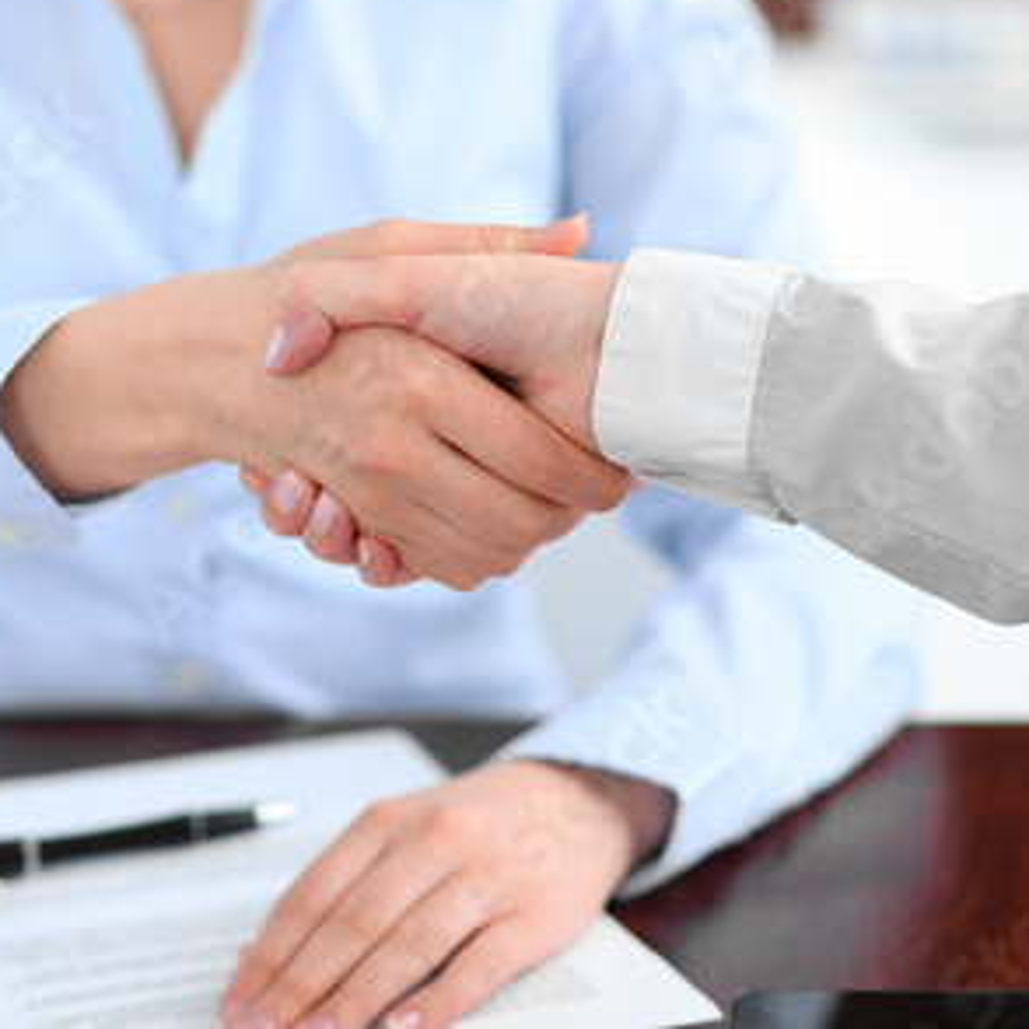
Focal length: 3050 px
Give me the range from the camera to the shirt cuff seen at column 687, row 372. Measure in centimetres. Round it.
The picture puts the shirt cuff seen at column 687, row 372 at a depth of 92 centimeters.
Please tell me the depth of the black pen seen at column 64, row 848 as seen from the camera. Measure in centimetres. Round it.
The camera is separated from the black pen seen at column 64, row 848 by 102 centimeters.
